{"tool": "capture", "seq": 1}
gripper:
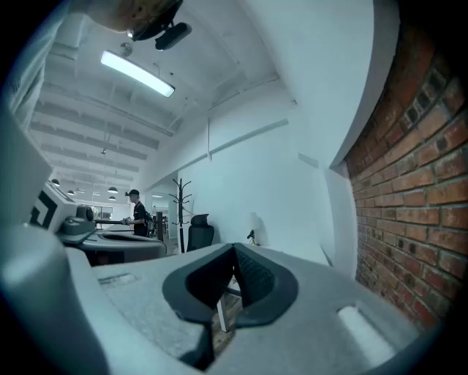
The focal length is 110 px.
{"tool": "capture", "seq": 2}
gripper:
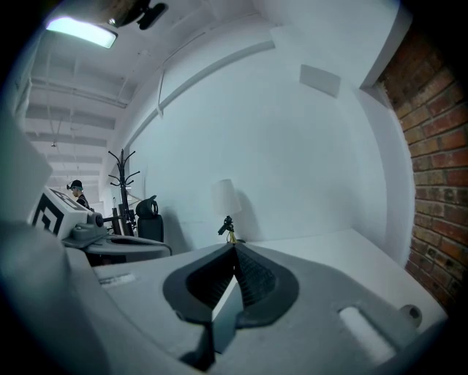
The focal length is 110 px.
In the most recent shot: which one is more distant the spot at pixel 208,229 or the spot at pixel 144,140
spot at pixel 144,140
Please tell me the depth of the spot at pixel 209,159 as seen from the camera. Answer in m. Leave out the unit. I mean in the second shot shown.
0.75
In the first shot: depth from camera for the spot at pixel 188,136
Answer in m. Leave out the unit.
2.47
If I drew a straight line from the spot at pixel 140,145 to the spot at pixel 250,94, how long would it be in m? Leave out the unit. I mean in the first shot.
4.64
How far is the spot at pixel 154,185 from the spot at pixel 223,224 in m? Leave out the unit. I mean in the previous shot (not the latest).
3.26
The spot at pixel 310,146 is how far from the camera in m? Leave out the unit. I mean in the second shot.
0.50
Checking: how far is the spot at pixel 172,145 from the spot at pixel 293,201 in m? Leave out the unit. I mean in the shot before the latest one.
3.41
